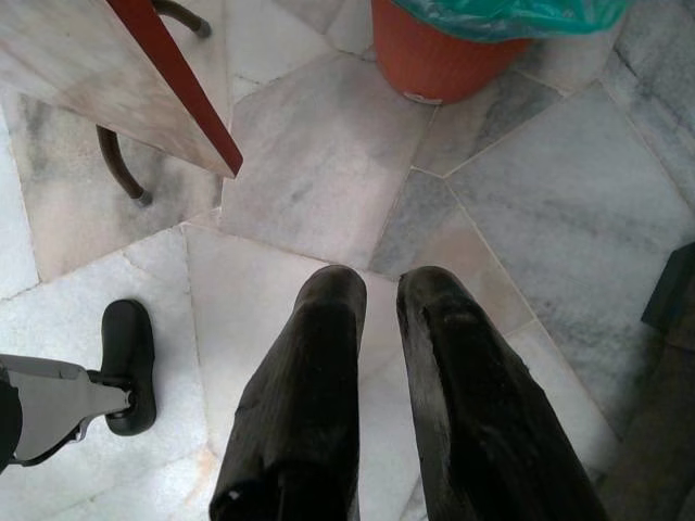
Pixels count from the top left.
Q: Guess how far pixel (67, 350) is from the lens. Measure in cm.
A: Approximately 65.5 cm
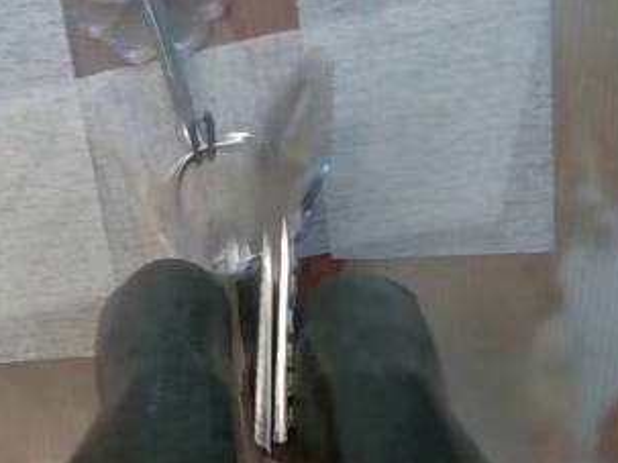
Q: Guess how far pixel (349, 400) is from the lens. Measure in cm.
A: Approximately 7.4 cm
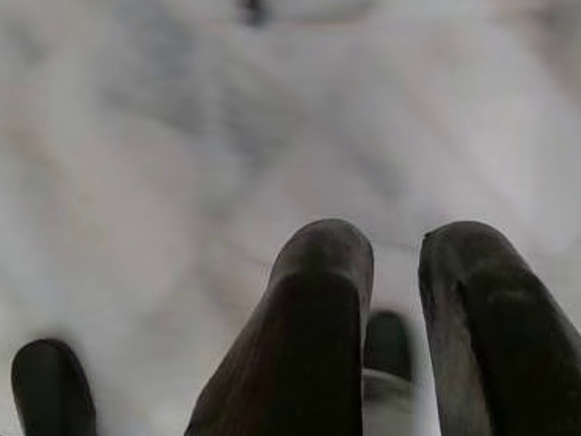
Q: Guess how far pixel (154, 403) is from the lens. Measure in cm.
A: Approximately 68.8 cm
